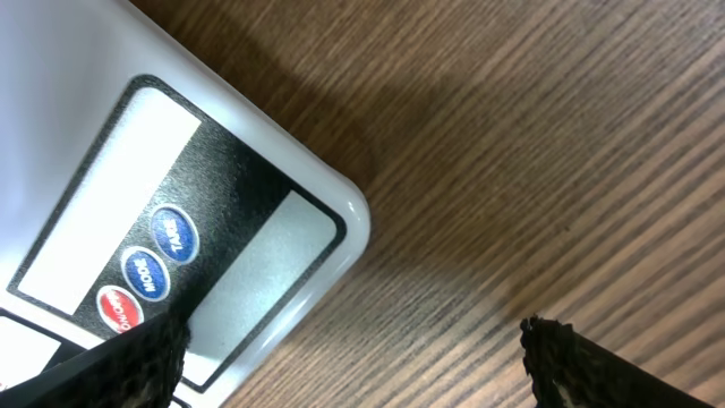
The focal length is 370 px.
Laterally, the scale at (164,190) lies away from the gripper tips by 4.4 cm left.
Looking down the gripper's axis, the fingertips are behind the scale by 0.5 cm.
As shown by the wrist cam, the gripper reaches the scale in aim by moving up.
